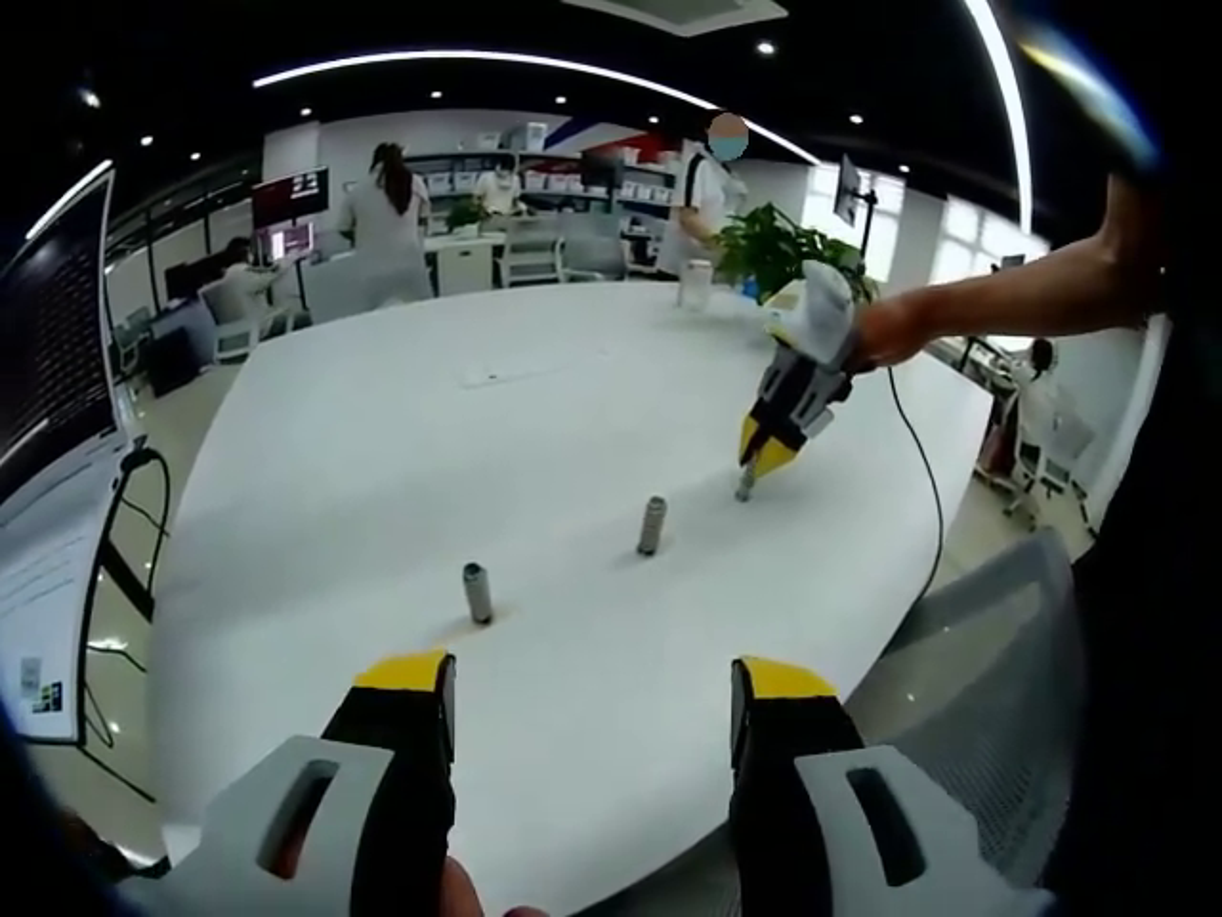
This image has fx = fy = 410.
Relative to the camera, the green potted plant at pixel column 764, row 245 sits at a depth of 27.3in.
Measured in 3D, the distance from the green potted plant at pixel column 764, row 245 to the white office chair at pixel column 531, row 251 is 98.6in.
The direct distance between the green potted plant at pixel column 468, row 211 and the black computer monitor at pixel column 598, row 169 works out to 59.6in.
